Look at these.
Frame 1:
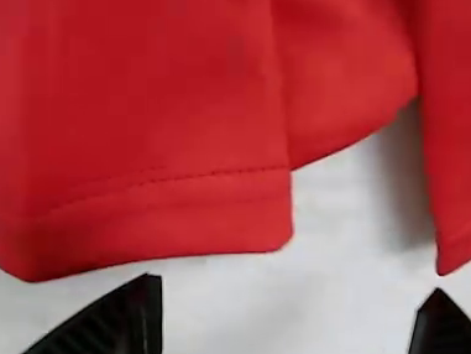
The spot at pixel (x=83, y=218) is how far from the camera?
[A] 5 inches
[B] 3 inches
[A] 5 inches

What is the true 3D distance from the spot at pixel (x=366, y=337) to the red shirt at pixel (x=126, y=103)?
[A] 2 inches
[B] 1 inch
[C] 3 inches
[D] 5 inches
[D] 5 inches

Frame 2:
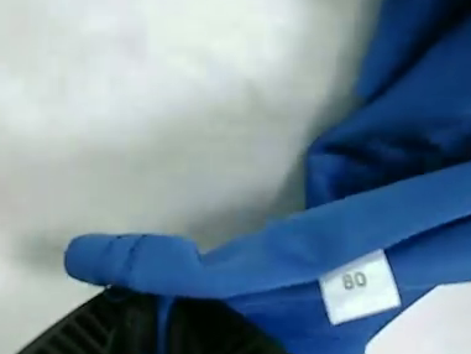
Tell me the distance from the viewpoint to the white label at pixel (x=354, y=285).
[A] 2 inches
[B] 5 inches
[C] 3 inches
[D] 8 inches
[B] 5 inches

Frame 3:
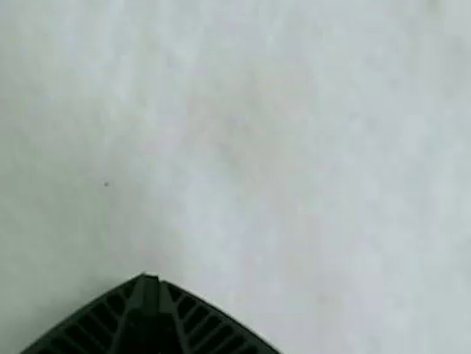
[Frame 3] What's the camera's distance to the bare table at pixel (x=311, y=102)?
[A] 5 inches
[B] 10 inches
[A] 5 inches

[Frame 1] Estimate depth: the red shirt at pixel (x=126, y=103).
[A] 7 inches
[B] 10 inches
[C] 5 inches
[C] 5 inches

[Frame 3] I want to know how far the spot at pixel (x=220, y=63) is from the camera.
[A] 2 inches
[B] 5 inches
[B] 5 inches

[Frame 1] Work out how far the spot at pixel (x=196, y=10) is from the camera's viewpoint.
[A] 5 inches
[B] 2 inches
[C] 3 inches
[A] 5 inches

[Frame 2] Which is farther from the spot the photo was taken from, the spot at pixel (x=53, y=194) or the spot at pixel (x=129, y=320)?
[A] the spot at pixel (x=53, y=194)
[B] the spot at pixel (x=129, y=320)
[A] the spot at pixel (x=53, y=194)

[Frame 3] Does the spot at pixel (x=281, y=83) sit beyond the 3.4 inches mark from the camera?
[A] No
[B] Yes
[B] Yes

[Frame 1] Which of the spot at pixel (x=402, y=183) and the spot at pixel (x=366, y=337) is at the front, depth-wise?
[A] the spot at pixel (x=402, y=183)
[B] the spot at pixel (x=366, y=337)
[A] the spot at pixel (x=402, y=183)

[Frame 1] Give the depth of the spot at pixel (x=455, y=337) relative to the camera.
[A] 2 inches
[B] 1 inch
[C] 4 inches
[C] 4 inches

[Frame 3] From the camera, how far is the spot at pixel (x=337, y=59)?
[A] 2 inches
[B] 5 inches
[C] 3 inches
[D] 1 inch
[B] 5 inches

